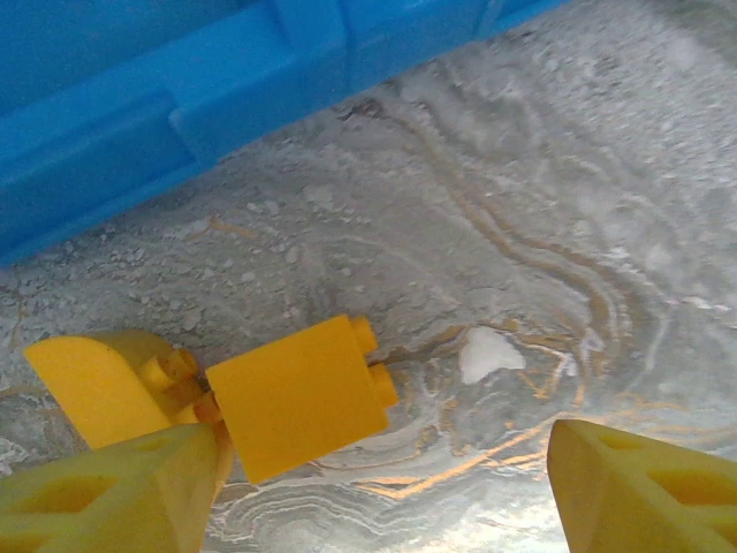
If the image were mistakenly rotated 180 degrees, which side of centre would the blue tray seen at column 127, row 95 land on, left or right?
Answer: Right
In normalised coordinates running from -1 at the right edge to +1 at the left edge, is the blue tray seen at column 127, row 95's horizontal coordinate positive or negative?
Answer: Positive
